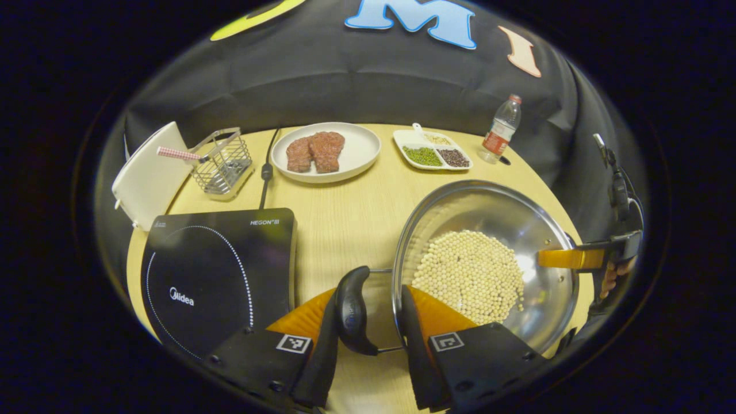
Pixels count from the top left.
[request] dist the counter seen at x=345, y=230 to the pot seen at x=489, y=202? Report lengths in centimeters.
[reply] 20.6 centimeters
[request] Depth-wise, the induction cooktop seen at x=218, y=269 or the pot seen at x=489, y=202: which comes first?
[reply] the induction cooktop
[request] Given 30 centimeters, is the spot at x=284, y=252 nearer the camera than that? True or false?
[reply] true
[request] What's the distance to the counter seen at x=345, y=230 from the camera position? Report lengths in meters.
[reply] 0.243 meters
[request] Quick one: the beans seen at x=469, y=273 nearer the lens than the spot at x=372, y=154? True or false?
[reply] true
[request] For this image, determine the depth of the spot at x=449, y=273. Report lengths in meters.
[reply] 0.193 meters
